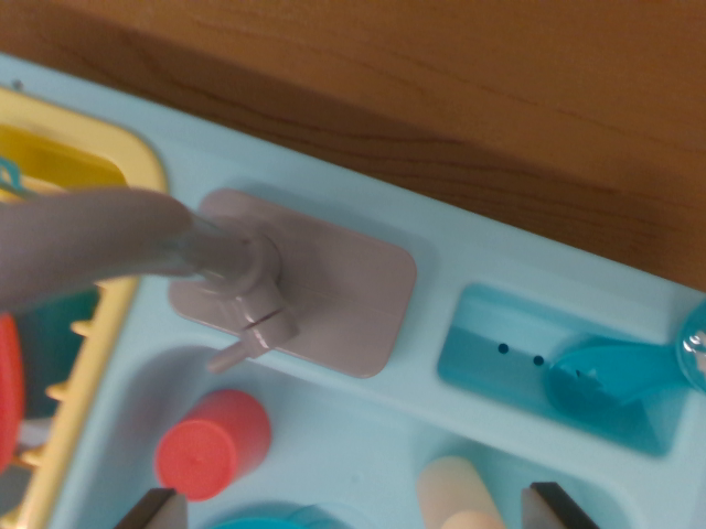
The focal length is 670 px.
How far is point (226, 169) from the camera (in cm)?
25.8
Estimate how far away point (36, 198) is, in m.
0.108
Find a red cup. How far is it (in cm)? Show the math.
Position in the image: (218, 443)
Endpoints: (185, 416), (241, 476)
Span in the image = √((241 − 185)² + (476 − 416)²) = 82 px
Real span ≈ 3.3 cm
Distance from the camera = focal length × real span ÷ span in the image = 670 × 3.3 ÷ 82 = 27.0 cm
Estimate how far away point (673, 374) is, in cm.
25.4
